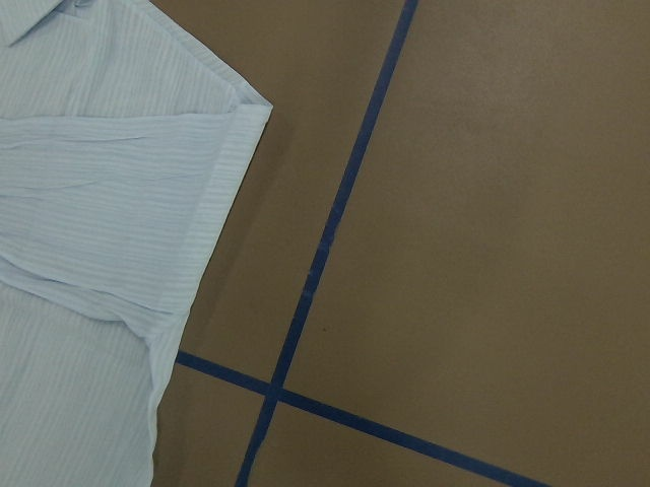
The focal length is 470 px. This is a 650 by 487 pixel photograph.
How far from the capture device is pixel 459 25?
0.37m

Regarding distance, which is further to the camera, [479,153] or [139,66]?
[139,66]

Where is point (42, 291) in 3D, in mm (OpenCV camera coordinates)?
(-223, 39, 369)

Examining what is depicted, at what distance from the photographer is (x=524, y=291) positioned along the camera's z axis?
1.133 feet

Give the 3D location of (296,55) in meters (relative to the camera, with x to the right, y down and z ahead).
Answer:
(-0.024, -0.150, 0.377)

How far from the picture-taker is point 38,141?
0.38 metres

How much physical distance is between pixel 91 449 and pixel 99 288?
0.403 feet

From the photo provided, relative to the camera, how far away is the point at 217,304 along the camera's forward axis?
36.2 centimetres

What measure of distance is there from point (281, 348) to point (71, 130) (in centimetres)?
24.6

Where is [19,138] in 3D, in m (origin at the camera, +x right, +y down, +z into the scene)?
(-0.252, -0.085, 0.385)

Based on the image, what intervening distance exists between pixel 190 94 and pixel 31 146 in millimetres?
138

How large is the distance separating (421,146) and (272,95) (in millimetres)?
125

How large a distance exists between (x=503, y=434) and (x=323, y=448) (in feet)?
0.43

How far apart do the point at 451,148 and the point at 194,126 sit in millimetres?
201

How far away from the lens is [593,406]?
1.097 feet

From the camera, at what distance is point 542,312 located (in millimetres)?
343

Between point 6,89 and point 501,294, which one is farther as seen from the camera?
point 6,89

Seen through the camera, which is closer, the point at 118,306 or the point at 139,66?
the point at 118,306

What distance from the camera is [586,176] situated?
35.0 centimetres

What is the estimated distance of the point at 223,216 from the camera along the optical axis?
0.36 m

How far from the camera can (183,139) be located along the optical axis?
14.59 inches
